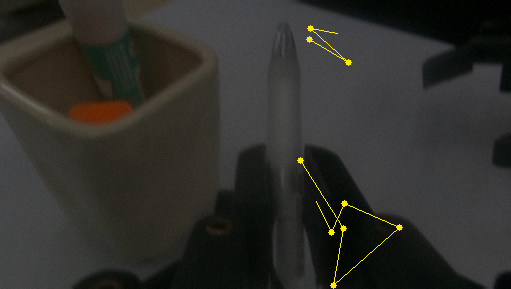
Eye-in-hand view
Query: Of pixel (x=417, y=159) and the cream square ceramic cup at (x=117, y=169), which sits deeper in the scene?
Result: Pixel (x=417, y=159)
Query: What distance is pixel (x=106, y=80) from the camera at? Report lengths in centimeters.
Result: Roughly 18cm
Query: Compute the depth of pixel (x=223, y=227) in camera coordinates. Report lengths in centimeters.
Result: Roughly 7cm
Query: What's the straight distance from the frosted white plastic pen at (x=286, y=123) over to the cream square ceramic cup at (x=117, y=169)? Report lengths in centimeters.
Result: Roughly 8cm
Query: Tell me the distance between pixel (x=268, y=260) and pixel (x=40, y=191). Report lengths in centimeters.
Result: Roughly 21cm
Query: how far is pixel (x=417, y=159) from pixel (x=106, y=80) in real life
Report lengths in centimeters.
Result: Roughly 24cm
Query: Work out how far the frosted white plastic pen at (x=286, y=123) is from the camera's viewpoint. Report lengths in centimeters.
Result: Roughly 9cm
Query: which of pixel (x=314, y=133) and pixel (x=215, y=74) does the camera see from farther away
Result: Pixel (x=314, y=133)
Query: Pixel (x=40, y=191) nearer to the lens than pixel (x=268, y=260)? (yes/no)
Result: No
